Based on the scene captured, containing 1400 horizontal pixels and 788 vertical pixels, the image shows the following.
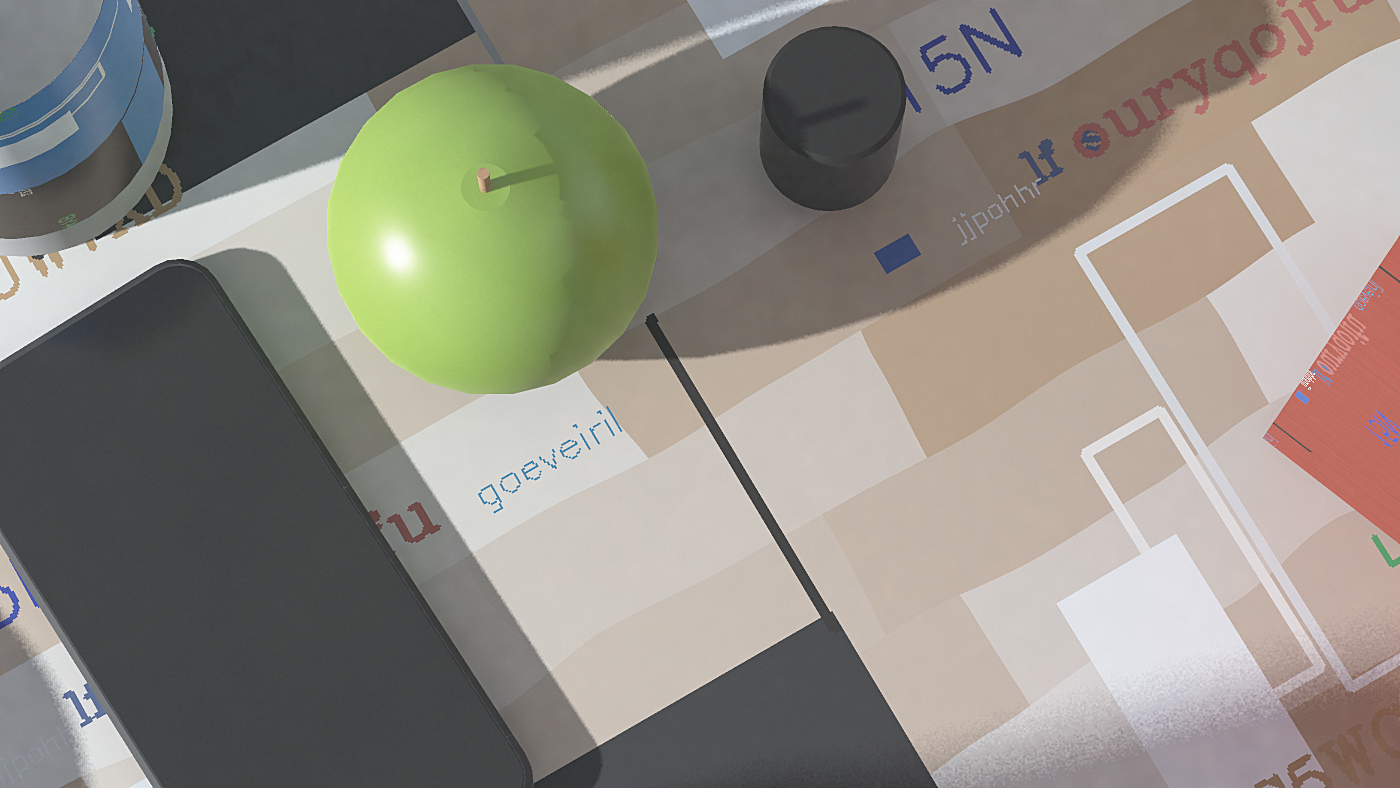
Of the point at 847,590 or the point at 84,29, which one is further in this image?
the point at 847,590

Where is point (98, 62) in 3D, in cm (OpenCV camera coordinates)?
(-12.2, -6.7, 78.6)

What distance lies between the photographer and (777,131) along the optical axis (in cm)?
83.1

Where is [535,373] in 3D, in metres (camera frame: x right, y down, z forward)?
(-0.035, -0.004, 0.818)

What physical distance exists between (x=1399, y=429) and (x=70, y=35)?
0.278m

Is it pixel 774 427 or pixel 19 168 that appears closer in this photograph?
pixel 19 168

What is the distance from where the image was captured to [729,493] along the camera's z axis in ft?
2.799

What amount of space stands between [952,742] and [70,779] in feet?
0.629

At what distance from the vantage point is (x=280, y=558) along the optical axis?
84.1cm

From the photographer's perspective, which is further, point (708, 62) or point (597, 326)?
point (708, 62)

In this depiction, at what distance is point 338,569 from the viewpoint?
33.09 inches

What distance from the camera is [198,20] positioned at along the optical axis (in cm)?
87.7

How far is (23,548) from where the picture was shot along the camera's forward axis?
2.760 feet

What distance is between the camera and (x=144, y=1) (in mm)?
878

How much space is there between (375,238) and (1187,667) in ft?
0.659

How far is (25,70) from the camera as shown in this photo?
2.478 feet

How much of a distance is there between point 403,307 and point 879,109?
112 mm
